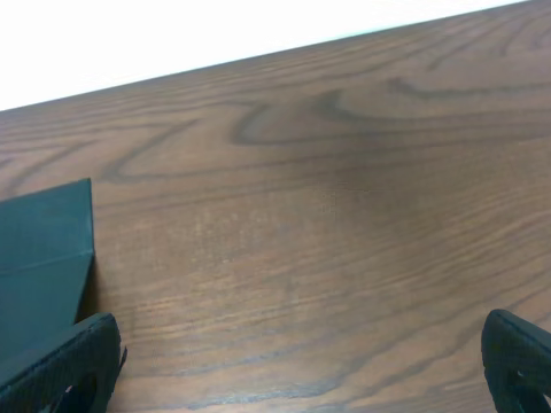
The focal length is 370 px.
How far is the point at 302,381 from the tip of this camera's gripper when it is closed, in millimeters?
230

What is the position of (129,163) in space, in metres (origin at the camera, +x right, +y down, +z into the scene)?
(-0.148, -0.044, 0.385)

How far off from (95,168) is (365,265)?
285 millimetres

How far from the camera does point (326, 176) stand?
0.352m

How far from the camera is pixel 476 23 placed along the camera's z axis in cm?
38.5

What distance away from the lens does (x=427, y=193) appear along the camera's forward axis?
333mm

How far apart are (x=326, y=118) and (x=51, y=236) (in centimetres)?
29.2

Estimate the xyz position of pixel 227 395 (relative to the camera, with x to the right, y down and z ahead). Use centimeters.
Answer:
(-3.8, 15.3, 30.3)

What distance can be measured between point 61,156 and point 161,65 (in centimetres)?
14.4

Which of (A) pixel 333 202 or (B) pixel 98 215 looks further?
(B) pixel 98 215

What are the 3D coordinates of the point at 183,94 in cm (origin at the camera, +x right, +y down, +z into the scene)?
(-9.8, -12.0, 40.4)

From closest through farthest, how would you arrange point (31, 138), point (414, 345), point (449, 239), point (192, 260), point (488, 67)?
point (414, 345) → point (449, 239) → point (192, 260) → point (488, 67) → point (31, 138)

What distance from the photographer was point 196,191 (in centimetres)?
36.5

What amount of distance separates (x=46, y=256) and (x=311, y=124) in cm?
28.4

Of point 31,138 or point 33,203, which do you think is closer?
point 33,203

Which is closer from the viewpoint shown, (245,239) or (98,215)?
(245,239)

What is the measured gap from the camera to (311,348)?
0.305 meters

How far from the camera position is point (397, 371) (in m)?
0.291

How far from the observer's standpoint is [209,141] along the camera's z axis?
381 mm

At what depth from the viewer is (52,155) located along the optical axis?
1.314 feet

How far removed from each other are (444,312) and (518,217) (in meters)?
0.109

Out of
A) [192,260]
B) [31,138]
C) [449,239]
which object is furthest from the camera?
[31,138]

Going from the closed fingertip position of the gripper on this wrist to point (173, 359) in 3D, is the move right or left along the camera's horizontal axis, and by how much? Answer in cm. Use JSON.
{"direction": "left", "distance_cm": 9.0}

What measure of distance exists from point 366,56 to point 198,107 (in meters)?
0.187

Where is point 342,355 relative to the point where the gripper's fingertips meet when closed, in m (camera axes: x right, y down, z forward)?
(0.050, 0.087, 0.205)

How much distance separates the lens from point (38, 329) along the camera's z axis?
0.306 m

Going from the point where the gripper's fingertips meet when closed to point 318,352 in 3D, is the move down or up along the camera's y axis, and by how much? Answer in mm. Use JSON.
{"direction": "down", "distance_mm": 85}
